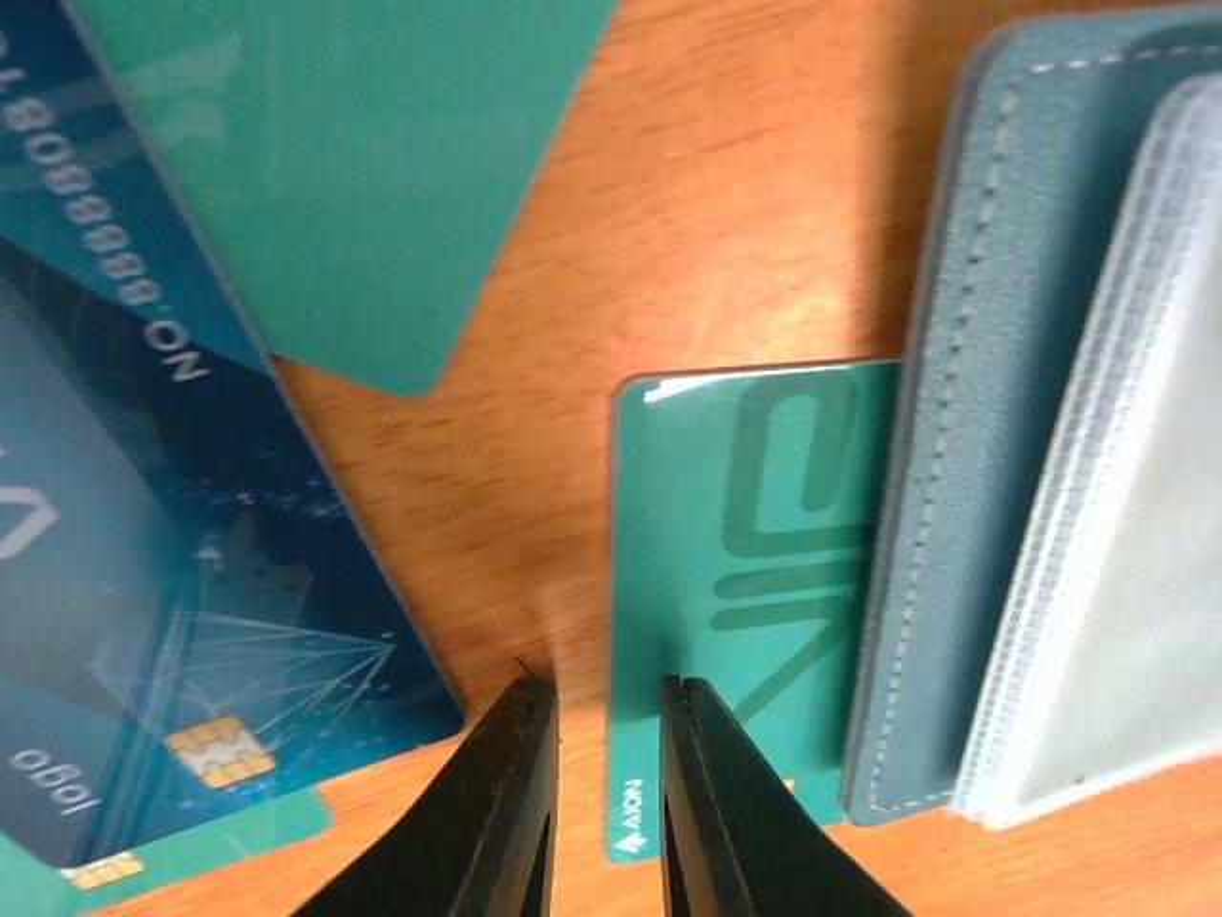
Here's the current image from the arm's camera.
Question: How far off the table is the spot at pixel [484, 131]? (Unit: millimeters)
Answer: 0 millimeters

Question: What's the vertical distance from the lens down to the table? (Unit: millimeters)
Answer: 64 millimeters

